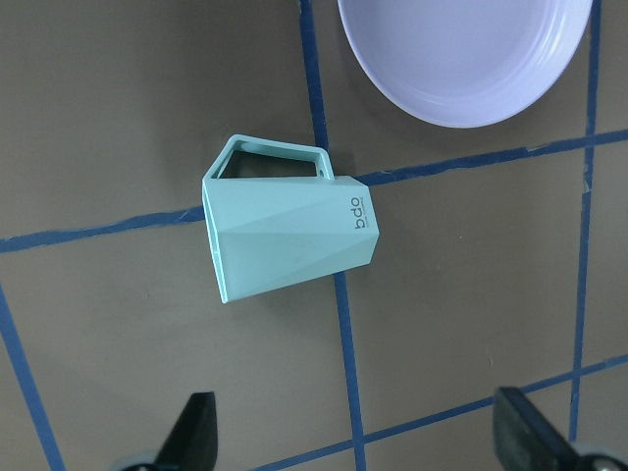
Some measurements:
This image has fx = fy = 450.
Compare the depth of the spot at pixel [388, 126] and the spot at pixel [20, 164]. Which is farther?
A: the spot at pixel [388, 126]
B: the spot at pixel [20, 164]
A
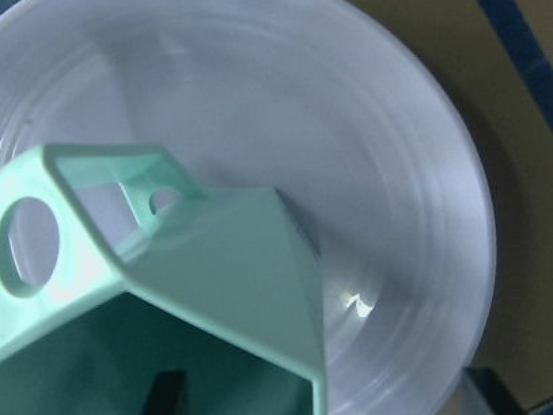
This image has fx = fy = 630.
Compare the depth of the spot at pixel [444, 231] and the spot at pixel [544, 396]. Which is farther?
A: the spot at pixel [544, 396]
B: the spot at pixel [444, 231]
A
